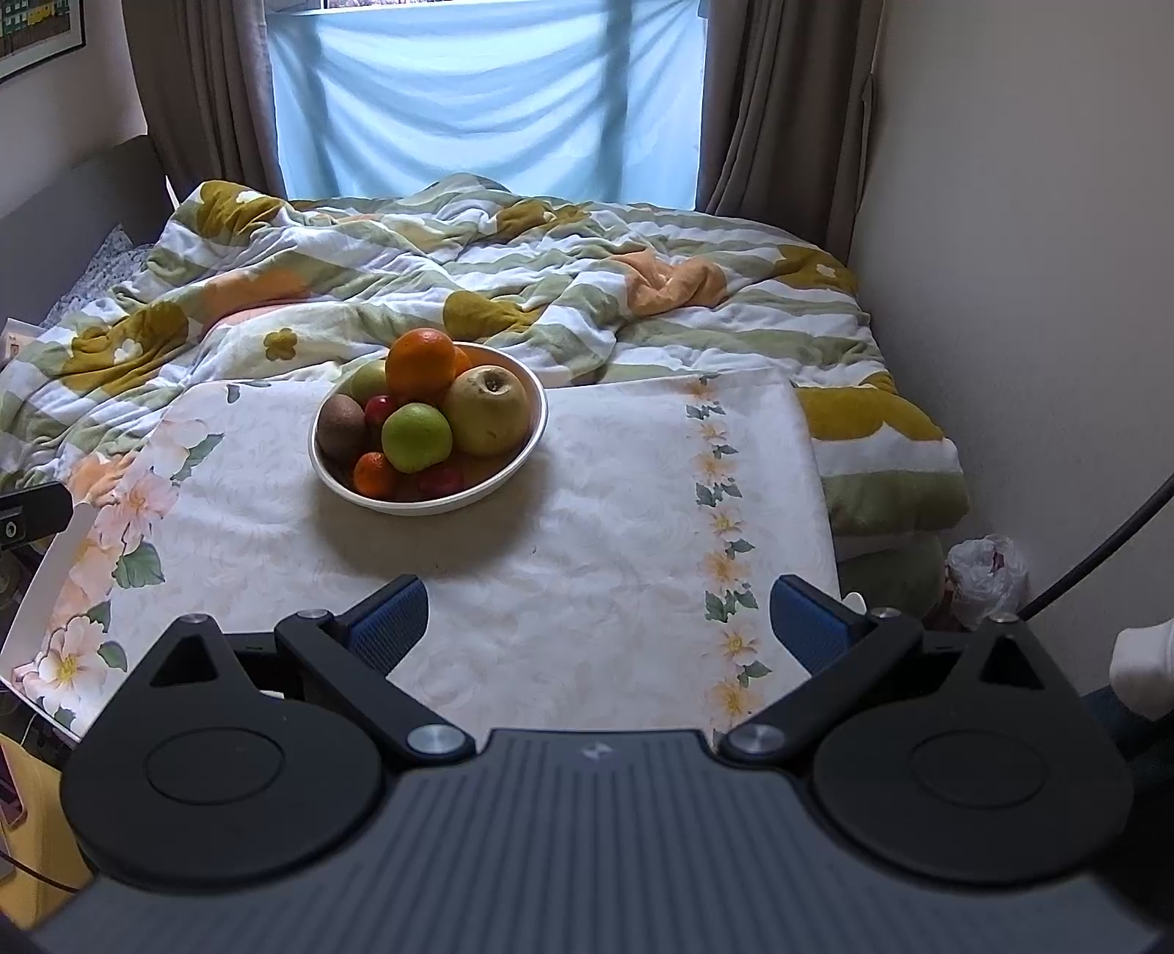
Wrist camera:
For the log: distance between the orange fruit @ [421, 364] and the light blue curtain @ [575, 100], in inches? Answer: 51.2 inches
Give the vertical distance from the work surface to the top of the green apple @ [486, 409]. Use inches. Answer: 2.6 inches
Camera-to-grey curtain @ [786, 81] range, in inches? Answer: 42.6 inches
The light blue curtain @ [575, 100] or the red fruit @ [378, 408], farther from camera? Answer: The light blue curtain
